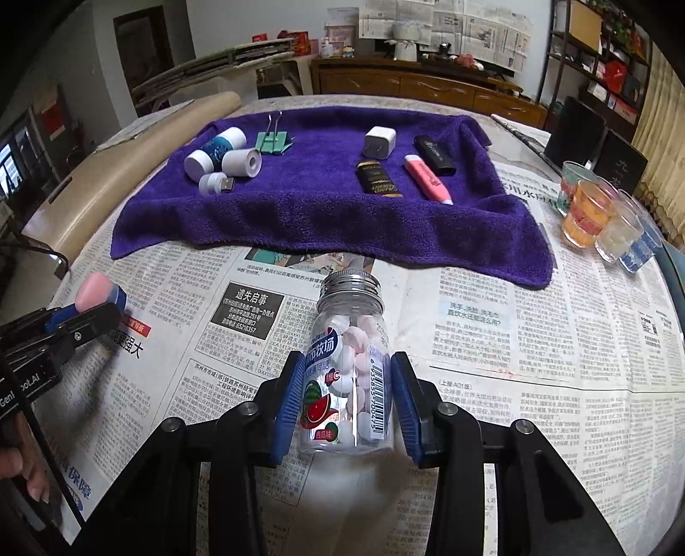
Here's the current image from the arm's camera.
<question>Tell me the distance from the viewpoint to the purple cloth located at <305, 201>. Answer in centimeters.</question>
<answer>Close to 15.2cm.</answer>
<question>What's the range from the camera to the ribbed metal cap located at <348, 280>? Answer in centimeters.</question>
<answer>About 12.0cm from the camera.</answer>
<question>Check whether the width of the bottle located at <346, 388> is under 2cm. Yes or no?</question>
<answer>no</answer>
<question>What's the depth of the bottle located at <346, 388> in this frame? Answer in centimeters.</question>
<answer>It's roughly 8.5cm from the lens.</answer>
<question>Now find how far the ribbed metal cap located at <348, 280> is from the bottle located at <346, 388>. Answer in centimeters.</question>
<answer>Around 5.1cm.</answer>
